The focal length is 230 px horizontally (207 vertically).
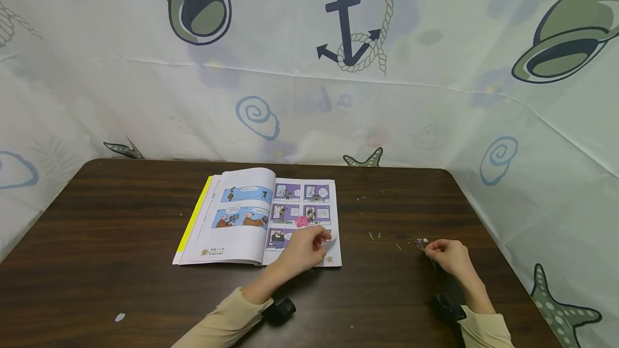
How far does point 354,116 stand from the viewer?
573 mm

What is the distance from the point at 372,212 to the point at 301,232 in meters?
0.252

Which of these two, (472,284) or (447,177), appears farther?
(447,177)

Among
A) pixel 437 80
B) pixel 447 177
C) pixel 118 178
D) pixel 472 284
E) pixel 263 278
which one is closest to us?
pixel 263 278

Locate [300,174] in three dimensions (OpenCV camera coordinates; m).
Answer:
(-0.046, 0.000, 0.661)

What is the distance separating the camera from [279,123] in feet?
1.903

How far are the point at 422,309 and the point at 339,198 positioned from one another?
30.5 centimetres

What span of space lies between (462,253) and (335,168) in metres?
0.388

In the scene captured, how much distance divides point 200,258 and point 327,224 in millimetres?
262

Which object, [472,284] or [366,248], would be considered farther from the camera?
[366,248]

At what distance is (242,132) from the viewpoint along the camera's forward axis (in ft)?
1.954

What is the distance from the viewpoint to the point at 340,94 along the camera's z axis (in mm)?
525

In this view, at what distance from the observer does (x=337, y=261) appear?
47.0cm

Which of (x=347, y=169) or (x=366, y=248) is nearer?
(x=366, y=248)

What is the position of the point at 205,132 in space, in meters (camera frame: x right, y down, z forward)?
(-0.284, -0.119, 0.592)

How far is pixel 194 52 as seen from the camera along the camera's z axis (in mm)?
448

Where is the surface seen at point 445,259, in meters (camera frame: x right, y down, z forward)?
(0.251, 0.184, 0.453)

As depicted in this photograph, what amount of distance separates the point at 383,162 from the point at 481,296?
1.389 feet

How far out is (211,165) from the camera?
648mm

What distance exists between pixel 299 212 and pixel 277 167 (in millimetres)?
206

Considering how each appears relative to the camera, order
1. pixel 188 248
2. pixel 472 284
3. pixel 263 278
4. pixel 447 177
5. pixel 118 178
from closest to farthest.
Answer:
1. pixel 263 278
2. pixel 472 284
3. pixel 188 248
4. pixel 118 178
5. pixel 447 177

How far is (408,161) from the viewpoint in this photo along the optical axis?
2.353 feet

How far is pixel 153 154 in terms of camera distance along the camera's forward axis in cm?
63.1
